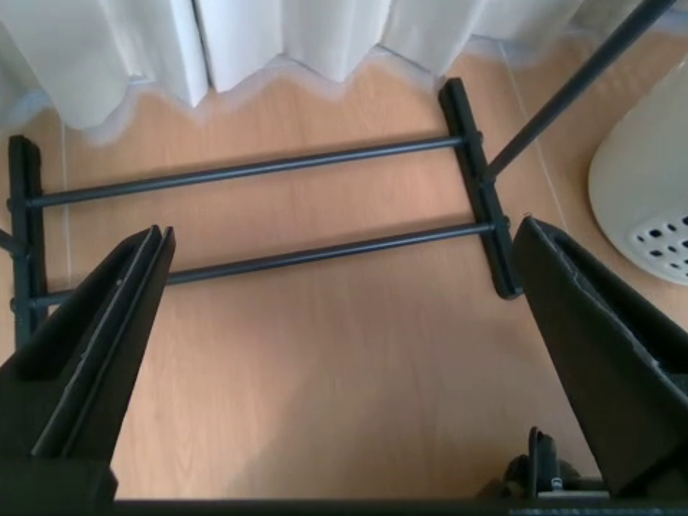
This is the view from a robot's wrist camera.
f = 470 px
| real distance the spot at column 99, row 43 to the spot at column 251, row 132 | 27.3 centimetres |
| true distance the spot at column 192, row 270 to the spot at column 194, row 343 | 11.5 centimetres |
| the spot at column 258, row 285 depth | 74.9 centimetres |
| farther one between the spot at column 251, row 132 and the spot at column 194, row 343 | the spot at column 251, row 132 |
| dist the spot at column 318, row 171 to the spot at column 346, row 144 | 7.6 centimetres |
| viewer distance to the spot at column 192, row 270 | 73.1 centimetres |
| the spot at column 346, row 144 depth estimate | 84.6 centimetres |
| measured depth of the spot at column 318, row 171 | 82.2 centimetres |
